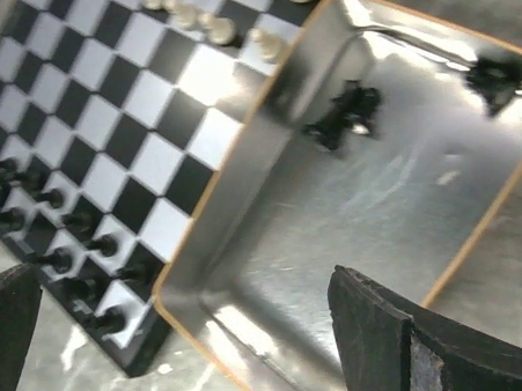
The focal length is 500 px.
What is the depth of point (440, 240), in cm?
24.8
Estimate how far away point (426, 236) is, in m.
0.25
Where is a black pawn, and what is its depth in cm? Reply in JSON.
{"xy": [109, 323], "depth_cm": 32.8}
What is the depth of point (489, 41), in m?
0.20
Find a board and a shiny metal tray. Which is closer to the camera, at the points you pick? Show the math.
Board: at (112, 101), depth ≈ 35.2 cm
Shiny metal tray: at (379, 207), depth ≈ 26.5 cm
Compare the depths: 26.5 < 35.2
Closer: shiny metal tray
